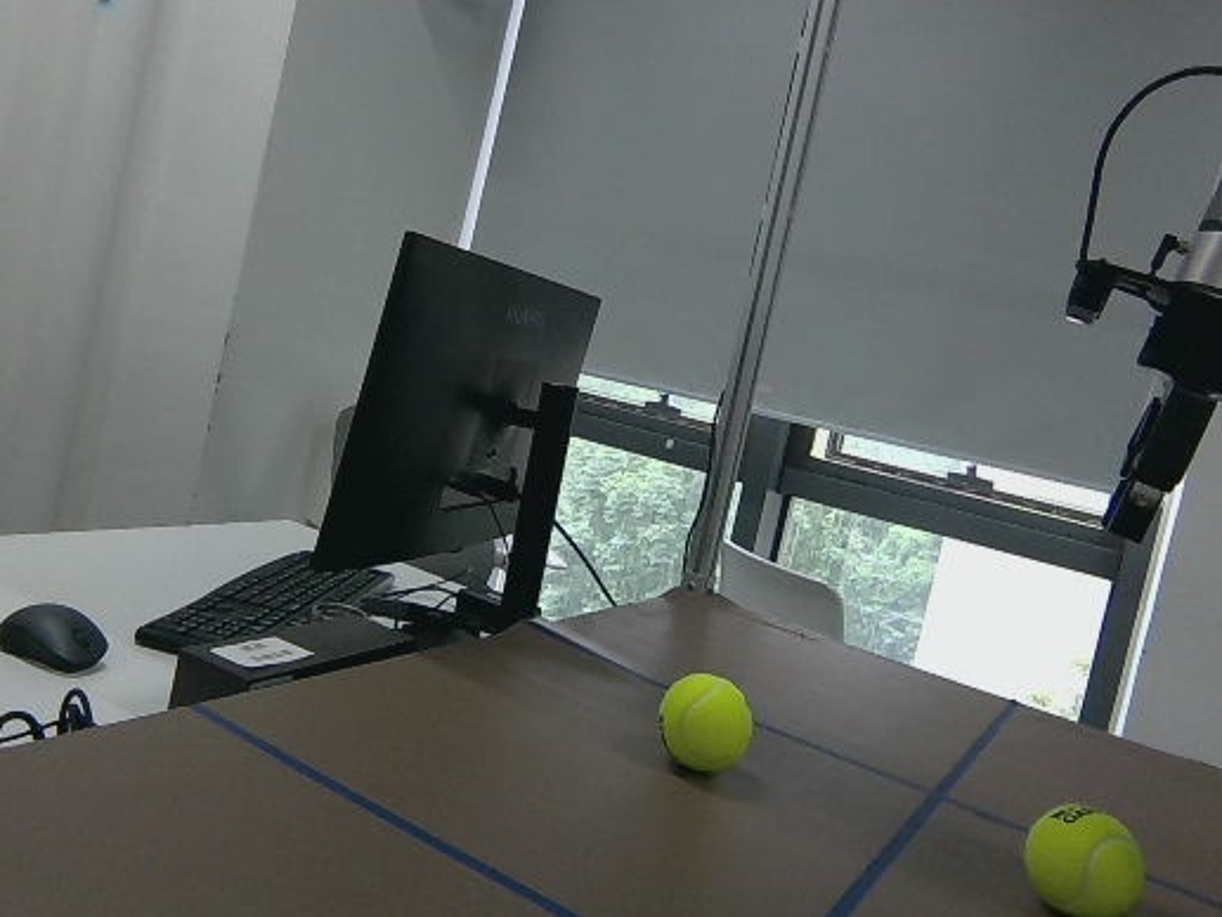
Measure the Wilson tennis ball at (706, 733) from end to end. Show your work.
Physical size ~ 6.6 cm
Opposite edges: (706, 674), (706, 771)
Apparent size = 771 - 674 = 97 px
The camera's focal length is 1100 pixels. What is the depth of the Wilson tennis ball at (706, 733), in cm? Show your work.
Distance from the camera = focal length * physical size / apparent size = 1100 * 6.6 / 97 = 74.8 cm
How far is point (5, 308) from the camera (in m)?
2.282
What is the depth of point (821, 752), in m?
0.892
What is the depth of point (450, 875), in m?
0.574
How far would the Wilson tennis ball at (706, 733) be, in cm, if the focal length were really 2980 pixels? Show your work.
Distance from the camera = focal length * physical size / apparent size = 2980 * 6.6 / 97 = 202.8 cm
